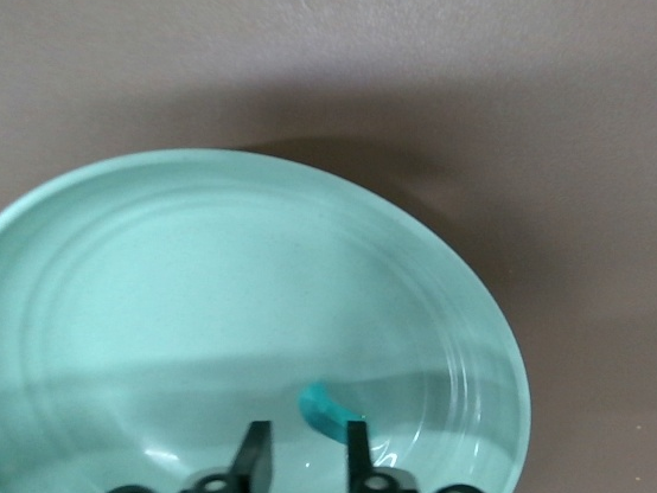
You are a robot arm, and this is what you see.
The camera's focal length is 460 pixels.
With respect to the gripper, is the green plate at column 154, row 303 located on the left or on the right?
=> left
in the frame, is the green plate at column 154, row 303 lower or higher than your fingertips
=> higher
